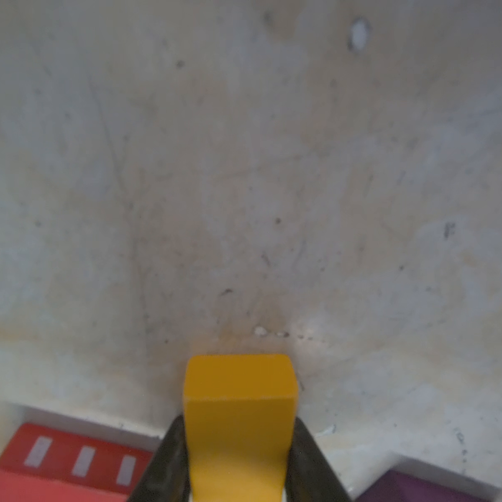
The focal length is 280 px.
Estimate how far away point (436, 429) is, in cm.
9.6
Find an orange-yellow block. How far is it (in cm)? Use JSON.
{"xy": [240, 391], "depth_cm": 6.7}
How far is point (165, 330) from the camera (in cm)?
7.6
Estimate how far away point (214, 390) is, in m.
0.067
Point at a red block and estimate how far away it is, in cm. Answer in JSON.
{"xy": [53, 466], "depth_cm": 8.6}
